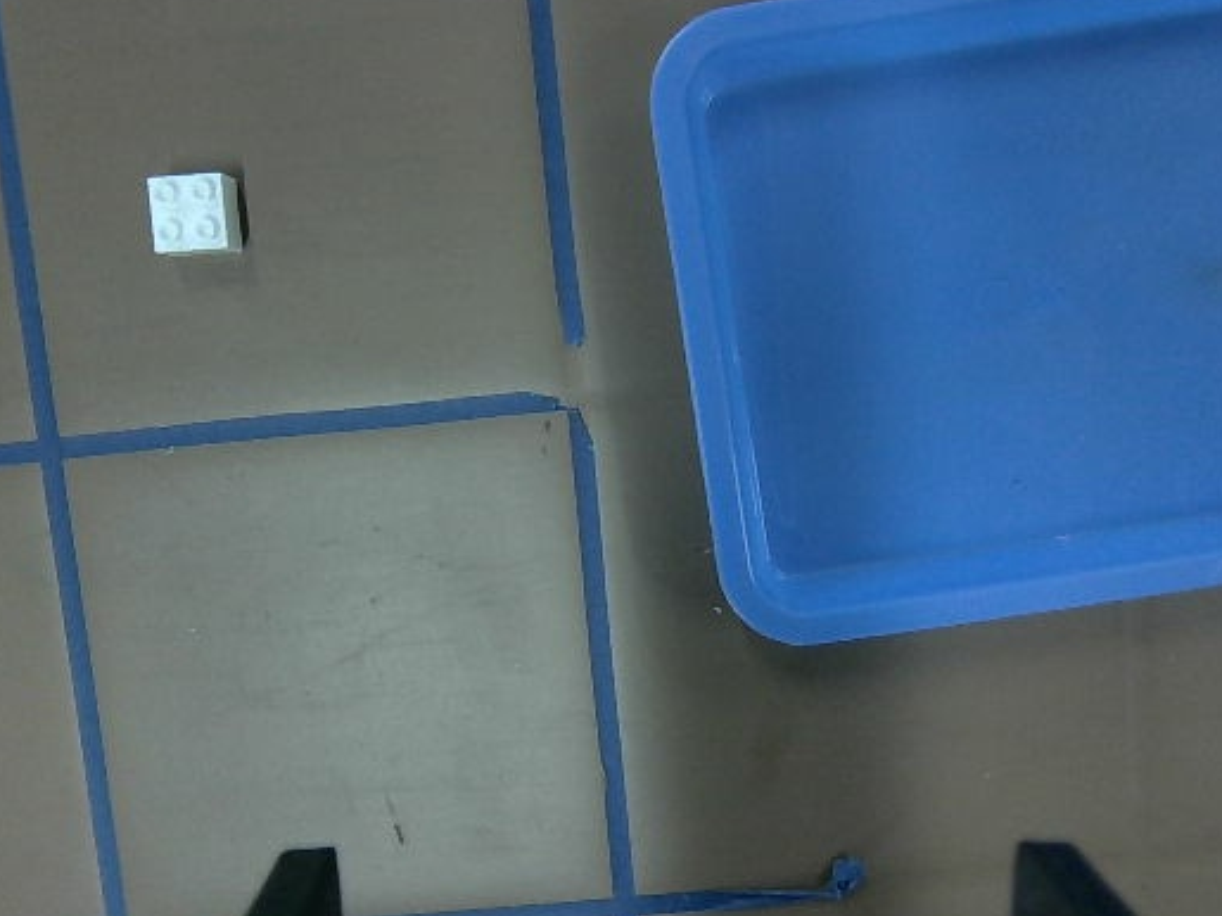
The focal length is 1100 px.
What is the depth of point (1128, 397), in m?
0.484
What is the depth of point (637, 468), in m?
0.494
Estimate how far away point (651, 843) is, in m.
0.513
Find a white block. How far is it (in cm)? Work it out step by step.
Location: (193, 207)
Edges: (150, 217), (237, 210)
Span in the image = sqrt((237 - 150)^2 + (217 - 210)^2) = 87 px
Actual span: about 3.7 cm
Depth = focal length * actual span / span in the image = 1100 * 3.7 / 87 = 46.8 cm
